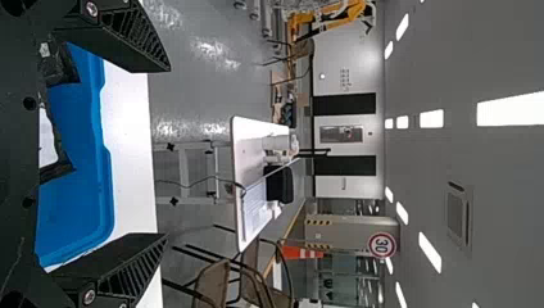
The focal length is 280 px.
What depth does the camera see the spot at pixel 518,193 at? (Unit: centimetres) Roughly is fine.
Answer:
around 260 cm
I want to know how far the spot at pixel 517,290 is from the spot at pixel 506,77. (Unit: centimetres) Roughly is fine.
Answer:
around 209 cm
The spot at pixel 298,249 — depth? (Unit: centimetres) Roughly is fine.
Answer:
around 485 cm
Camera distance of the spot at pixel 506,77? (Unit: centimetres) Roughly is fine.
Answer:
around 277 cm
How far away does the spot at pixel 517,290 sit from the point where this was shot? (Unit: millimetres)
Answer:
around 2645 mm
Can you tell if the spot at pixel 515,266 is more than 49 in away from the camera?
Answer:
yes
